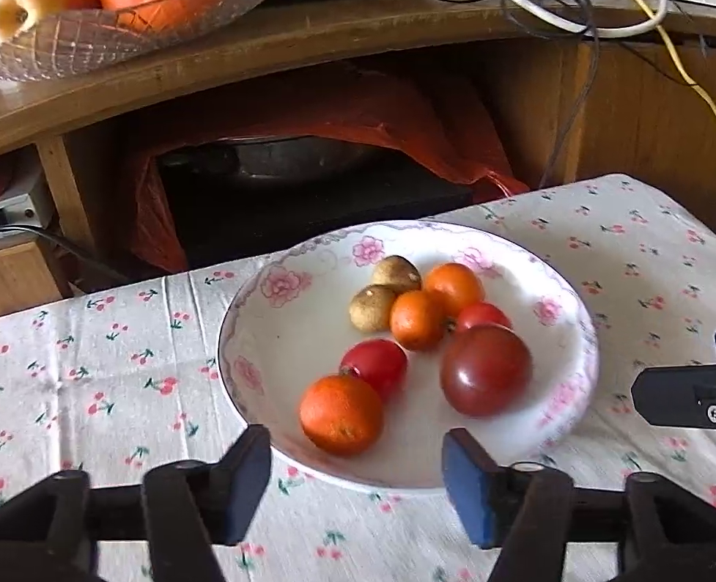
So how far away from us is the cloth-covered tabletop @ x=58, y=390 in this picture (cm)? 27.2
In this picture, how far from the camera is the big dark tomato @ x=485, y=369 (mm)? 229
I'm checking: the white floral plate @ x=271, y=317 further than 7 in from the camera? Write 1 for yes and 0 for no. 1
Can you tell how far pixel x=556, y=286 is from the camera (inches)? 11.0
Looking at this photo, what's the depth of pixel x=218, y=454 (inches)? 9.6
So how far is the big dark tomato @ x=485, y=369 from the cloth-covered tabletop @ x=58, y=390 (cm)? 22.9
